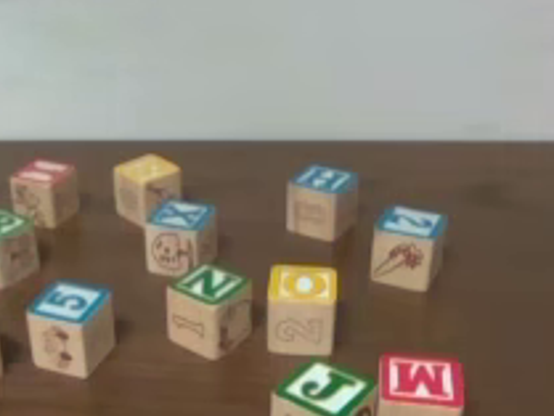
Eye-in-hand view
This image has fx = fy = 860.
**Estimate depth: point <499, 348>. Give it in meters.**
0.414 meters

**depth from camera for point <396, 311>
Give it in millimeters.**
439 millimeters

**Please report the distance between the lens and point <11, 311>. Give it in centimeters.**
42.7 centimeters

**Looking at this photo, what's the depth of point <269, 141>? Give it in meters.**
0.626 meters

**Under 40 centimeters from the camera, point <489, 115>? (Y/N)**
N

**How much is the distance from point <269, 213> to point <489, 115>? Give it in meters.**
0.185 meters

